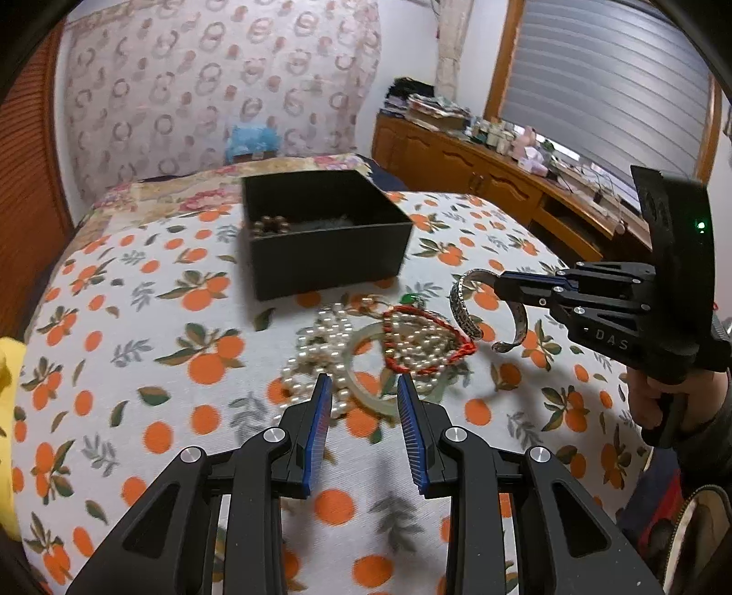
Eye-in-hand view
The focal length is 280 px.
Query: What is the true 3D distance from point (356, 141) to point (197, 264)?
Result: roughly 2.208 m
Query: how far away is point (229, 402) from the camera in this shot
Result: roughly 0.148 m
Query: Distance from camera to point (197, 264): does it exceed 0.3 m? Return a boolean.
Result: false
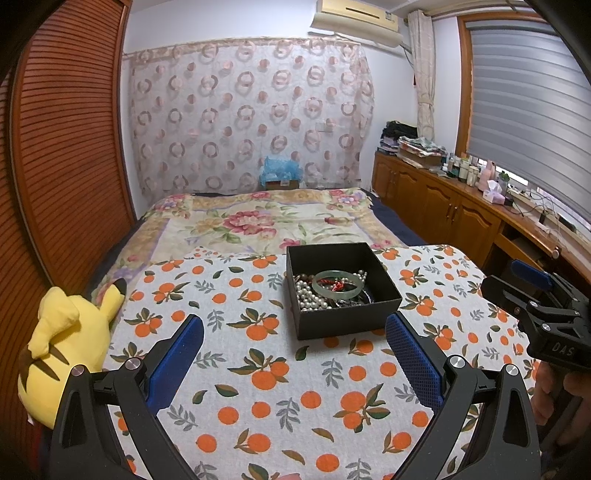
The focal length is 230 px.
Query: What is the true 3D distance from point (171, 85) to point (159, 144)?
Result: roughly 0.566 m
Query: how far away is point (131, 333) from the camera in this shot
Result: roughly 0.242 m
Query: Distance from camera to point (327, 64): does it exceed 0.9 m? Return a boolean.
Result: true
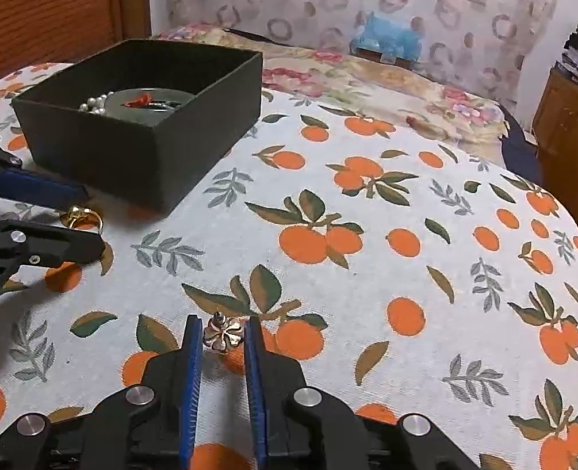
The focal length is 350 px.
Query: What is the true 3D distance from point (382, 109) to point (183, 313)?
Result: roughly 0.983 m
Query: how far away is point (225, 389) from the camera in this shot
Result: roughly 0.127 m
Query: Distance from camera to point (409, 80): does it exceed 0.7 m? Return a boolean.
Result: true
